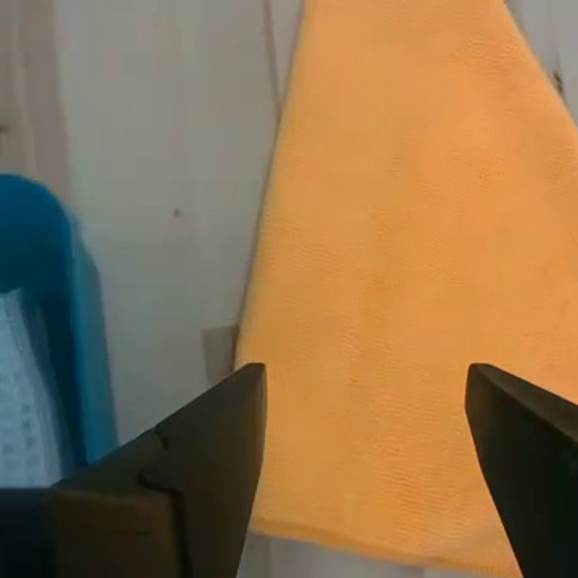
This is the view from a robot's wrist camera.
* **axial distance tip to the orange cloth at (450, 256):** 14.2 cm
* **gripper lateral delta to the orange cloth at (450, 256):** right: 5.1 cm
